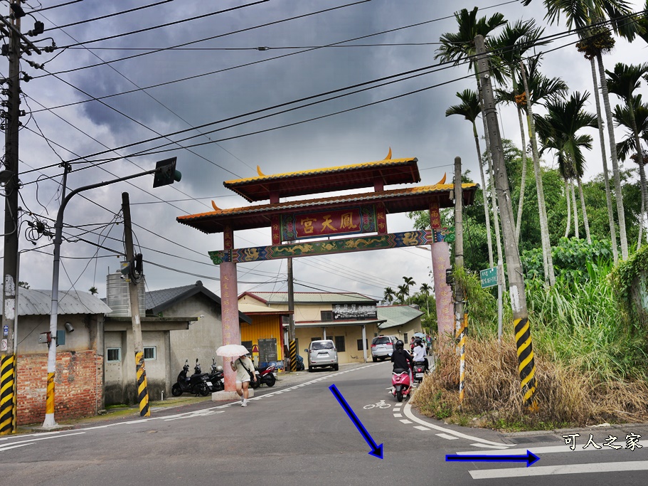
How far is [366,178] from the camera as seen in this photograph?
20.0 meters

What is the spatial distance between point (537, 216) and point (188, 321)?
25.1 meters

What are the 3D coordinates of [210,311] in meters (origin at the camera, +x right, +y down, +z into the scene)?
(-5.83, 3.53, 28.24)

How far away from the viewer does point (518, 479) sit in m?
5.76

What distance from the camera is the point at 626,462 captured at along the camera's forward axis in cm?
617

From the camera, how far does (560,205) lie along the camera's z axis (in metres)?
38.3

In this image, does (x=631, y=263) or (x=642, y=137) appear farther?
(x=642, y=137)

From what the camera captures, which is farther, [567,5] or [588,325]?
[567,5]

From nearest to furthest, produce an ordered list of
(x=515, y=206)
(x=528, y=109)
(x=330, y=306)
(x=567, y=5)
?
(x=567, y=5) → (x=528, y=109) → (x=515, y=206) → (x=330, y=306)

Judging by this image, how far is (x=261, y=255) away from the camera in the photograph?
788 inches

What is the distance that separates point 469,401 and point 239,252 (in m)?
11.7

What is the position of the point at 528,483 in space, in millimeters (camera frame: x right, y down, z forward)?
(2110, 2484, 5578)

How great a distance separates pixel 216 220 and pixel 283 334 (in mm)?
21761

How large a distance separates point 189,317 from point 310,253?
6.72 m

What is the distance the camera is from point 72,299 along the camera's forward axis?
17.8 meters

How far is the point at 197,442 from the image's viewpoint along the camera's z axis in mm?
9443

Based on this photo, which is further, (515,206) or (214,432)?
(515,206)

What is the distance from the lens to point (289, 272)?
35906 mm

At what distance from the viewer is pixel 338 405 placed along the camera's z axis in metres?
14.5

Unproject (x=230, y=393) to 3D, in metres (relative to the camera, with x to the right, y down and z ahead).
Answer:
(-3.38, 5.43, 19.69)

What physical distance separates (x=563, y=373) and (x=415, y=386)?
9437 mm

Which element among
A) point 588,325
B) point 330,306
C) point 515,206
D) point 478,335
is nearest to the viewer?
point 588,325

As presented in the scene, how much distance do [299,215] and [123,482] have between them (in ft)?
45.1
